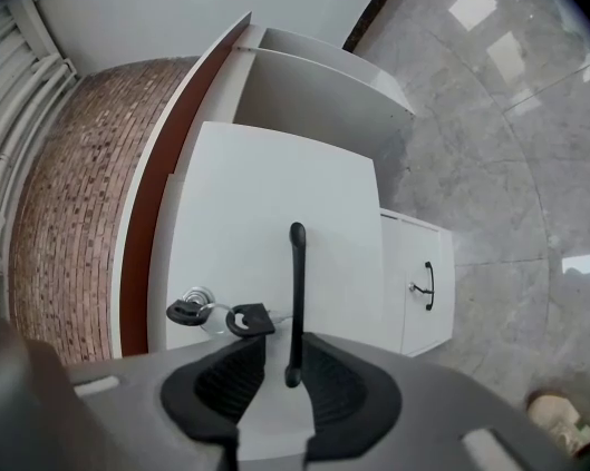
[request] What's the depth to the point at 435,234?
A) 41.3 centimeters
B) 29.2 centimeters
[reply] A
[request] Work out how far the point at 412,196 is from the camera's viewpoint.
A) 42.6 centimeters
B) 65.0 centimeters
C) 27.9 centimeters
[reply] B
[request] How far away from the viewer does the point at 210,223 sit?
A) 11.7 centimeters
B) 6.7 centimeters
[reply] A
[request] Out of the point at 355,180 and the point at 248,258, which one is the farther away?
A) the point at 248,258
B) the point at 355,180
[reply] B
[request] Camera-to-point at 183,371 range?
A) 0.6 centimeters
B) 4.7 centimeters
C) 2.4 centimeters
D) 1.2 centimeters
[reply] B
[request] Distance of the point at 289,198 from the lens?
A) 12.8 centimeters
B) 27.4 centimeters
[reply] A
